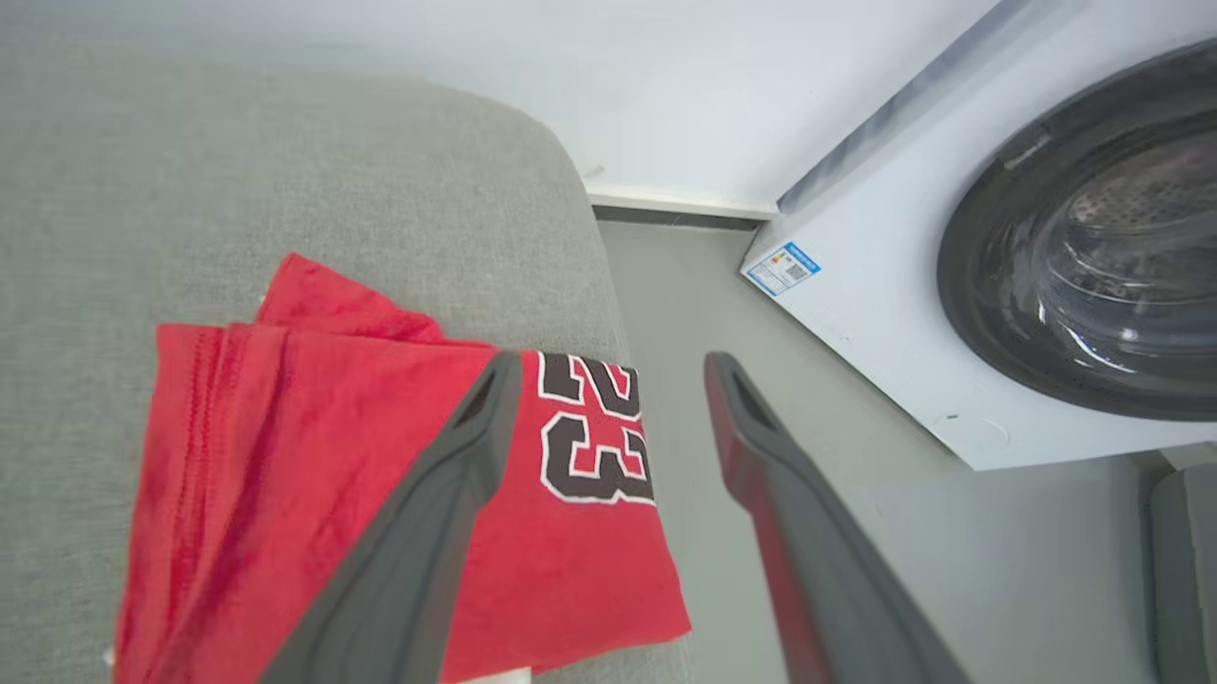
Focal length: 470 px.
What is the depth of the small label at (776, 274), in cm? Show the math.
Physical span ~ 9.5 cm
Opposite edges: (760, 286), (805, 255)
Apparent span = sqrt((805 - 760)**2 + (286 - 255)**2) = 55 px
Distance = focal length * physical span / apparent span = 470 * 9.5 / 55 = 81.2 cm
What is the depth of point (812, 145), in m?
0.67
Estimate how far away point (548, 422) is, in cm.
22.0
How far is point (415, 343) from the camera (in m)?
0.21
